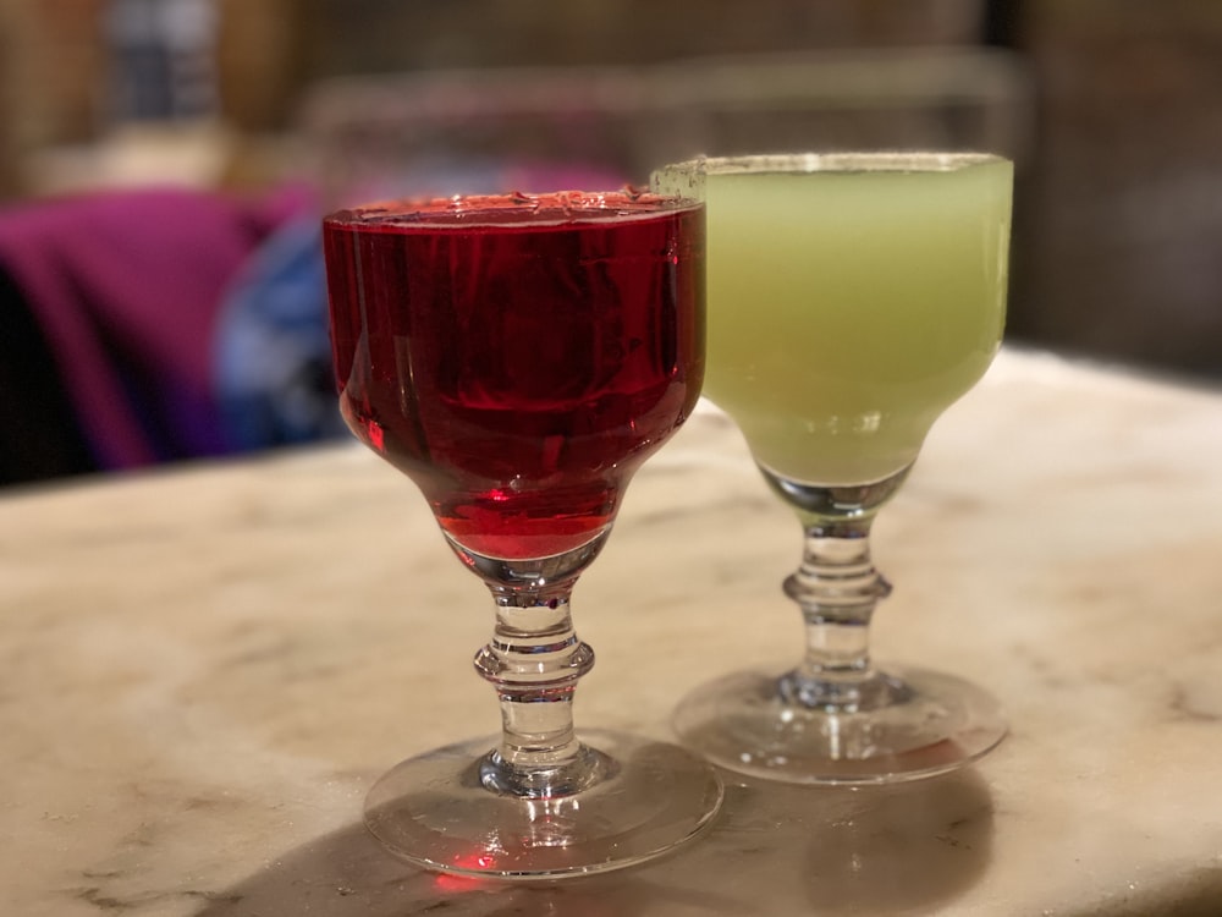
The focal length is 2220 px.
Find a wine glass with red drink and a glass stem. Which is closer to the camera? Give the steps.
Wine glass with red drink: pixel (524, 489), depth ≈ 40.4 cm
Glass stem: pixel (837, 596), depth ≈ 46.8 cm
Depths: 40.4 < 46.8
Answer: wine glass with red drink
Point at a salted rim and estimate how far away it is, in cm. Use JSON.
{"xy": [513, 210], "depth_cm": 40.3}
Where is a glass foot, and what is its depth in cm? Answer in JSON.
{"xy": [551, 827], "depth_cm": 41.6}
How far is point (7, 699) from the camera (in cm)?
49.8
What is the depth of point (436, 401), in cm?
39.6
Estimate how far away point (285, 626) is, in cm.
54.6
